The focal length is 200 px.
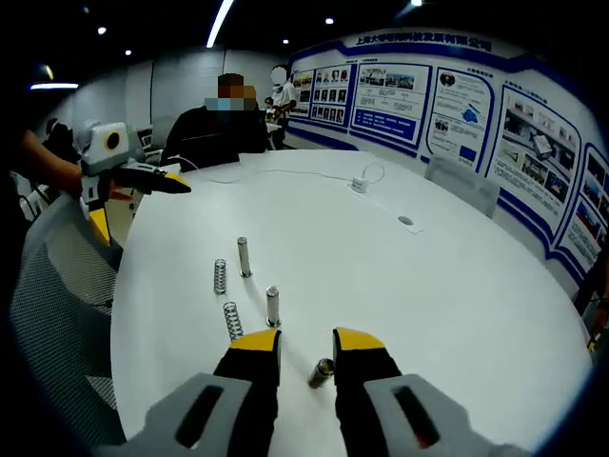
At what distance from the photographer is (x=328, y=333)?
203mm

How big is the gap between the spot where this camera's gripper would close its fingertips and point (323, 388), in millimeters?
87

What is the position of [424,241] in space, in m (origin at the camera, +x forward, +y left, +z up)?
(0.384, -0.254, -0.011)

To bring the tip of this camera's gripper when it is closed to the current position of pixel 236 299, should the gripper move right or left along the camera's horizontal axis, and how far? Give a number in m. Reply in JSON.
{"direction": "left", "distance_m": 0.091}

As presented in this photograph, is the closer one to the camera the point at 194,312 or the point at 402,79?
the point at 194,312

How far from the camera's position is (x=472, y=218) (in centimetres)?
56.3

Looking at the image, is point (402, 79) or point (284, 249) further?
point (402, 79)

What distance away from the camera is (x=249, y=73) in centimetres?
335.8

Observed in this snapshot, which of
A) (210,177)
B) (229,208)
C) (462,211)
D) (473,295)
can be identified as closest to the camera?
(473,295)

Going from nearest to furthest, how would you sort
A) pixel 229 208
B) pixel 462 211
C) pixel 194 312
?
pixel 194 312
pixel 229 208
pixel 462 211

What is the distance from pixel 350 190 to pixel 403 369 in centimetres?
47.3

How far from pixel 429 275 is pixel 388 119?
8.068 feet

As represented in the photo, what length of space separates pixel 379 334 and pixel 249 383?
0.607 feet

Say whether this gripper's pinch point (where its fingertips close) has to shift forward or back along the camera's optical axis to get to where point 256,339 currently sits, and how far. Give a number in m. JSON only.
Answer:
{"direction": "back", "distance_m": 0.027}

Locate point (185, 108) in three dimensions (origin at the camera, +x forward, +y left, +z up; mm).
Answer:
(3081, 2665, 2777)

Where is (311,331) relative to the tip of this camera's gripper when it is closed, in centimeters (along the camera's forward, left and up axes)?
(7.8, 0.0, -4.3)

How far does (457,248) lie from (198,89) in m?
4.96

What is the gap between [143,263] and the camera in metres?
0.24

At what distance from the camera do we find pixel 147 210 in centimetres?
35.9

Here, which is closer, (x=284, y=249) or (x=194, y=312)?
(x=194, y=312)

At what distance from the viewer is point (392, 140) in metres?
2.13

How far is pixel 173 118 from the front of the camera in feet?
9.98

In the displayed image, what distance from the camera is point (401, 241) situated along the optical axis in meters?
0.37

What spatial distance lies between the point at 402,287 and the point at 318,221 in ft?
0.66

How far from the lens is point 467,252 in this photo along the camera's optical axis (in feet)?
1.21

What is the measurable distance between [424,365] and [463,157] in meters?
2.09

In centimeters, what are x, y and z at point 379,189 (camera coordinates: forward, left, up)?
(59.5, -22.5, 14.6)
